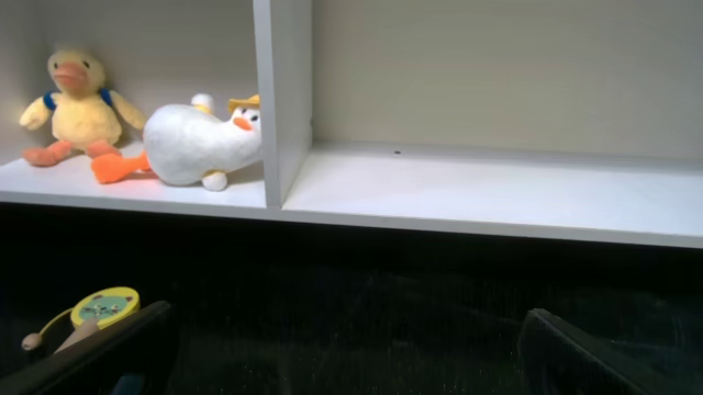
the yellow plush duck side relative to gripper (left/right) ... left
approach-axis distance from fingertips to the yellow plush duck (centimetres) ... 31
